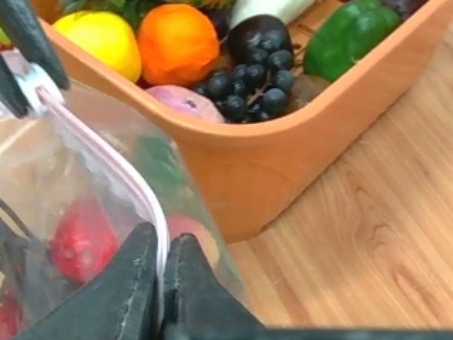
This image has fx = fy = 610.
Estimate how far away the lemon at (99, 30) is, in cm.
46.7
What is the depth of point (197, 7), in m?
0.534
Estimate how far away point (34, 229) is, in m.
0.192
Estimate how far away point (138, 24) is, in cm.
50.2
